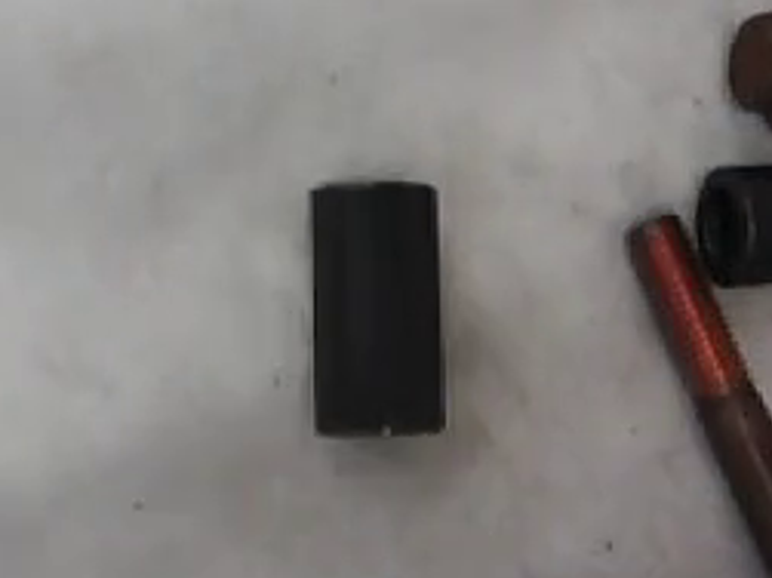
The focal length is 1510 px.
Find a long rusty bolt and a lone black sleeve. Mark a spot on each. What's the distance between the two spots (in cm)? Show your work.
Long rusty bolt: at (764, 456), depth ≈ 22.1 cm
Lone black sleeve: at (373, 308), depth ≈ 20.2 cm
Gap across the image ≈ 6.0 cm
Depth gap = 22.1 − 20.2 = 1.9 cm
Straight-line distance = √(gap across the image² + depth gap²) = √(6.0² + 1.9²) = 6.3 cm
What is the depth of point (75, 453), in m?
0.205
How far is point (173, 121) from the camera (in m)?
0.212
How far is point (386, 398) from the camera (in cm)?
20.1
